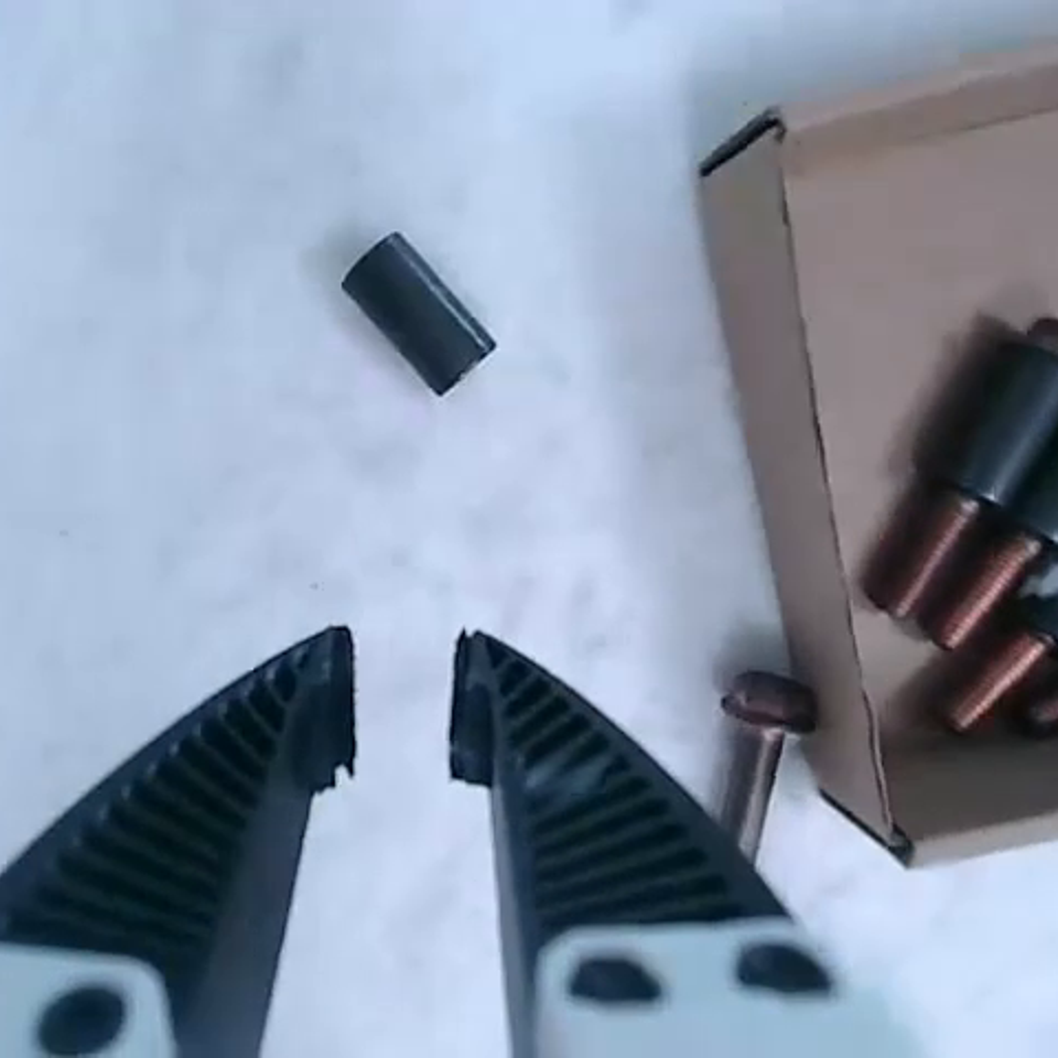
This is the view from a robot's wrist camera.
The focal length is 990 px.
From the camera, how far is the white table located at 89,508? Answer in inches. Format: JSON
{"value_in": 9.2}

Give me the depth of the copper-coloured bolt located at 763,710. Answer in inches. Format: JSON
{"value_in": 9.1}

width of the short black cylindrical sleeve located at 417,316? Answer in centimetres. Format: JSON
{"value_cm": 1.7}

